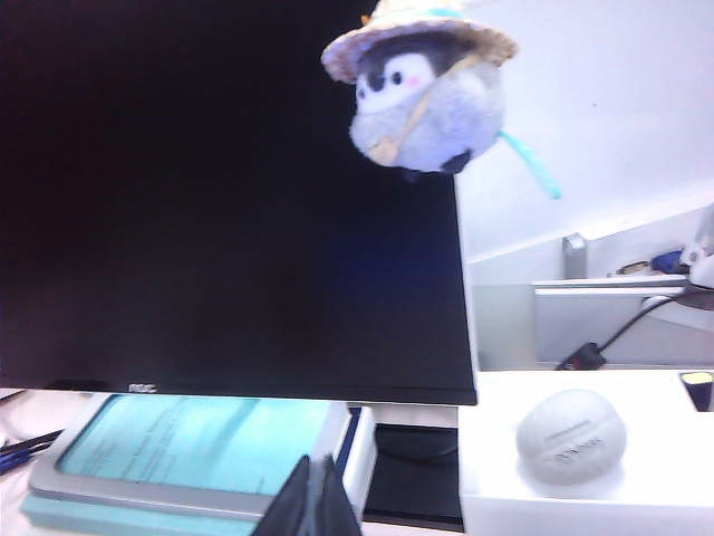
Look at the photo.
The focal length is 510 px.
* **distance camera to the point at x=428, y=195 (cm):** 27
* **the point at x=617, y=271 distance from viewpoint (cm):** 56
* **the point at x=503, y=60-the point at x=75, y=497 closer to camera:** point at x=503, y=60
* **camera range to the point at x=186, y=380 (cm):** 39
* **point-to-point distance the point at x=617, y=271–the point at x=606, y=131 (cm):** 16
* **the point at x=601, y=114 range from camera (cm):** 49
